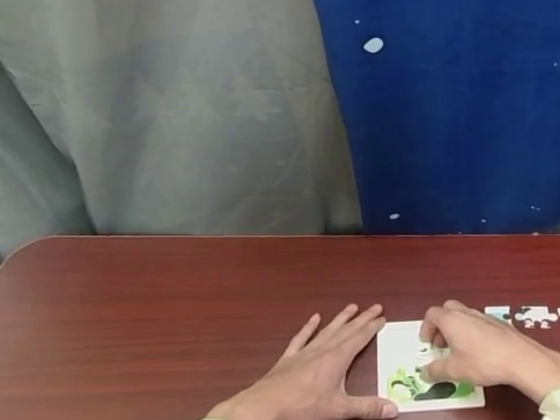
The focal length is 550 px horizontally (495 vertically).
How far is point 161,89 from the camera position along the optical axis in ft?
1.999

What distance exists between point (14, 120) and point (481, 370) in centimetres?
63.0

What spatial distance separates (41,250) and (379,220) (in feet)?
1.359

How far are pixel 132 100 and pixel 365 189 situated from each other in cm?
26.8

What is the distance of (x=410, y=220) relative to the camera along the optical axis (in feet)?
2.295

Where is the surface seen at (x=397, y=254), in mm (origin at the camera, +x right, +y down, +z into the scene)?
(148, 66, 706)

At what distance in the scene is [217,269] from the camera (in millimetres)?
729

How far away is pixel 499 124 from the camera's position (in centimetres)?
54.0

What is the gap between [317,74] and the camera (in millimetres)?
543

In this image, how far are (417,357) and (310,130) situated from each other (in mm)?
295

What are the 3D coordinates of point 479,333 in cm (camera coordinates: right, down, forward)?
(18.2, 13.0, 49.3)

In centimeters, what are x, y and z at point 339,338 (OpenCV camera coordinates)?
(6.4, 15.0, 60.3)

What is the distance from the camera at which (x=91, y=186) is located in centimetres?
74.8

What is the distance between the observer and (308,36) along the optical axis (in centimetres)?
50.8

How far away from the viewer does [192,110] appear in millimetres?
612

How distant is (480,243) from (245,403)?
360 mm

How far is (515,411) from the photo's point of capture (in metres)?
0.535
